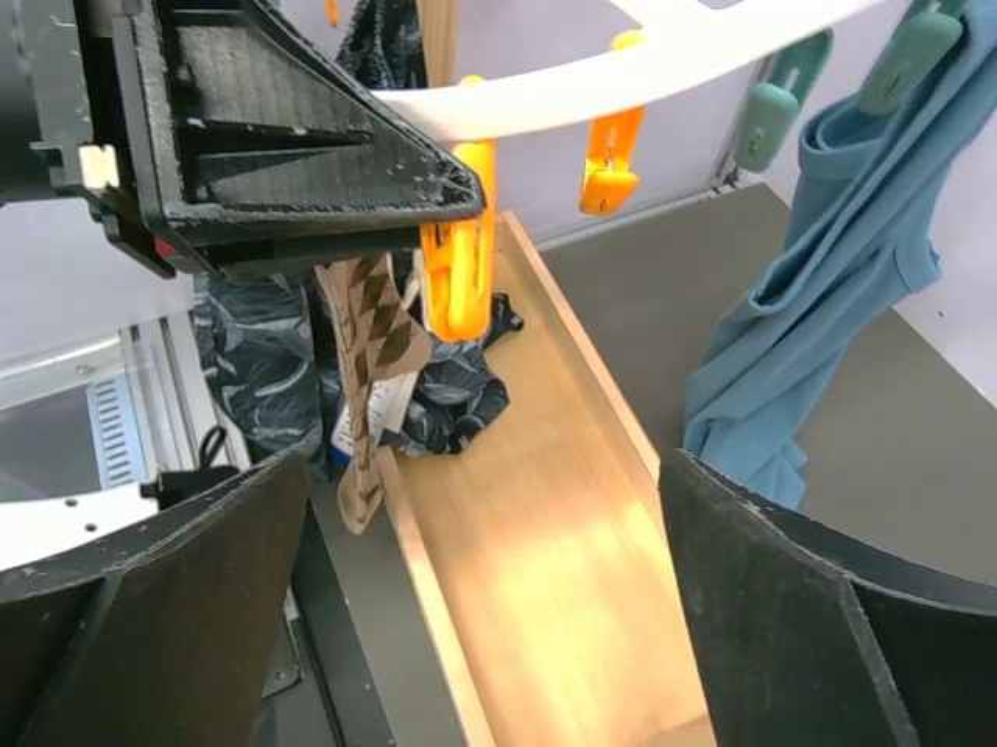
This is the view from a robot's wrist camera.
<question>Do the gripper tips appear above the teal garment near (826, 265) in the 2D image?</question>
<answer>no</answer>
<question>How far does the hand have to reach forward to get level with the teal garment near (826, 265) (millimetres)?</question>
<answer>around 222 mm</answer>
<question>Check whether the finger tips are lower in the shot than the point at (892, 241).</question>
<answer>yes</answer>
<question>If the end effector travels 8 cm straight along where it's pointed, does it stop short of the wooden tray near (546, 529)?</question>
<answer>yes</answer>
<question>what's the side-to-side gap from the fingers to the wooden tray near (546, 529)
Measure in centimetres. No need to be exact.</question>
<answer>right by 5 cm</answer>
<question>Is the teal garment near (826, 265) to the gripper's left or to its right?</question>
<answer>right</answer>
